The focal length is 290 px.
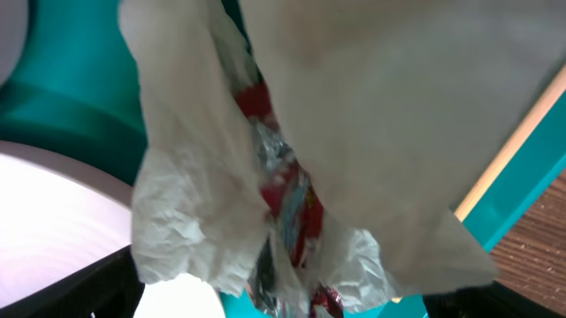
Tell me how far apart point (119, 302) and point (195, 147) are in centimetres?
5.1

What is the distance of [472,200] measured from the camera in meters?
0.13

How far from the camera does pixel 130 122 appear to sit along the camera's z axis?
0.362ft

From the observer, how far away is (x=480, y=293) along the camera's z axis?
6.8cm

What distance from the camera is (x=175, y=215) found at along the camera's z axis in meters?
0.08

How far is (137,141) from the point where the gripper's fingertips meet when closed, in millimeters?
73

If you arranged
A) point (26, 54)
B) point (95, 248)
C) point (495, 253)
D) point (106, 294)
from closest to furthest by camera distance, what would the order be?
point (106, 294), point (26, 54), point (95, 248), point (495, 253)

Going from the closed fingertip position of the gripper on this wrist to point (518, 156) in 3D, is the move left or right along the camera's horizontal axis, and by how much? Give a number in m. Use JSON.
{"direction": "right", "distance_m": 0.098}

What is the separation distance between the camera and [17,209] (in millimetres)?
125

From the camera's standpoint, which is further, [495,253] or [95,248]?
[495,253]

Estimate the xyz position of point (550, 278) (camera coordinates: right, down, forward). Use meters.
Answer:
(0.157, 0.070, 0.168)

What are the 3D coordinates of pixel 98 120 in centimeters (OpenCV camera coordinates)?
(-7.1, -1.5, 11.0)

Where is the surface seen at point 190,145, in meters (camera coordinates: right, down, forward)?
(-0.025, -0.004, 0.075)

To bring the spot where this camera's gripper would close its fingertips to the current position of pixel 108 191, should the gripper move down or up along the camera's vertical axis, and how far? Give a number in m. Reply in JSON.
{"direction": "up", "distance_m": 0.022}

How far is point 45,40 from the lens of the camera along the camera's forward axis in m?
0.10

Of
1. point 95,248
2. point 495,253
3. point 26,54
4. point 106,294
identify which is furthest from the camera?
point 495,253

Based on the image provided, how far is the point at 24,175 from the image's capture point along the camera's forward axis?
0.377 ft

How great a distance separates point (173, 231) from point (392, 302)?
143mm

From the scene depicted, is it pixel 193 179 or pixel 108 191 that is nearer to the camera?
pixel 193 179

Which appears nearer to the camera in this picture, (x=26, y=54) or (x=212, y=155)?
(x=212, y=155)

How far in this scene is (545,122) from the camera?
0.11 meters

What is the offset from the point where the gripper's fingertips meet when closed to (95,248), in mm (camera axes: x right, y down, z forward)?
(-90, 9, 41)

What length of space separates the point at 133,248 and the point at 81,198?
6.1cm

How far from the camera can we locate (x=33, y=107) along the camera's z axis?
106mm

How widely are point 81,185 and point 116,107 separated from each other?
0.101 ft

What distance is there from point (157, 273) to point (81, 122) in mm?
69

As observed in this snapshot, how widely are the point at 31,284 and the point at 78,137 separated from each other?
0.10 meters
